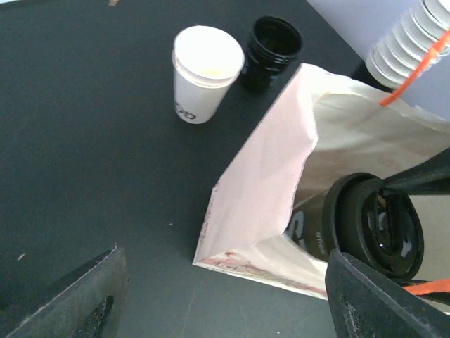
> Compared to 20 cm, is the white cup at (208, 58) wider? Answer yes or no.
no
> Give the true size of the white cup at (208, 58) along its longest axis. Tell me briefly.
Looks like 13.5 cm.
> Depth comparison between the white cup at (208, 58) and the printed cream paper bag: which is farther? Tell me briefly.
The white cup, by depth.
